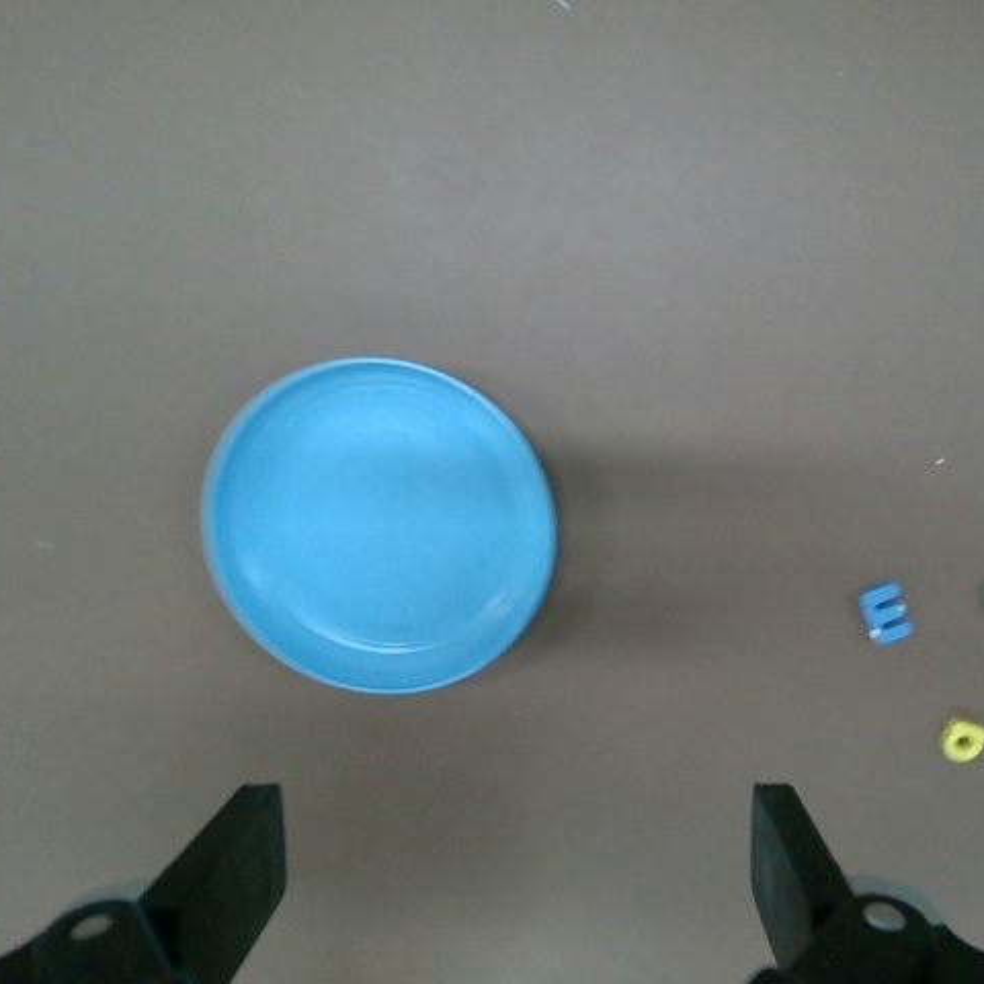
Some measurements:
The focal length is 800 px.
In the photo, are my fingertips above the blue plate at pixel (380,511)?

no

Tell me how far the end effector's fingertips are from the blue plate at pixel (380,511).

32.6 cm

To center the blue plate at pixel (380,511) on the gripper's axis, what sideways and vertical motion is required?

10.2 cm to the left; 2.9 cm up

